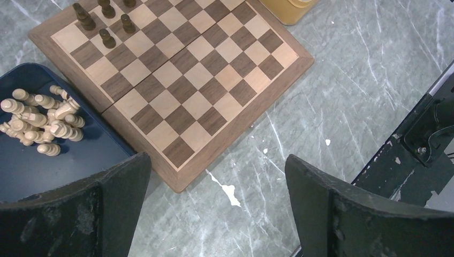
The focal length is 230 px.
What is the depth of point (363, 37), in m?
0.418
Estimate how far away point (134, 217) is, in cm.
12.4
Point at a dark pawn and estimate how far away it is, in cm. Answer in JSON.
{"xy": [109, 42], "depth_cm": 30.0}
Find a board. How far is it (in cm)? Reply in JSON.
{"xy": [193, 74], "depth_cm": 32.4}
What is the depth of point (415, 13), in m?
0.449
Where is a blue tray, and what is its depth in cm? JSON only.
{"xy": [35, 173], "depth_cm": 29.1}
